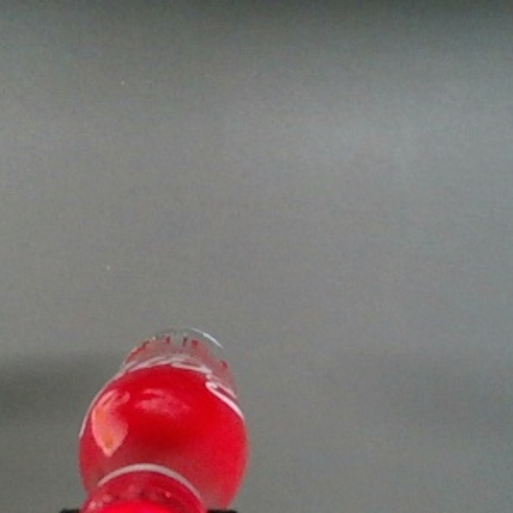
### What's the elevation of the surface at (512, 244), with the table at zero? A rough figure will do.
It's 0 mm up.

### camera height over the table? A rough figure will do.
The camera is at 530 mm.

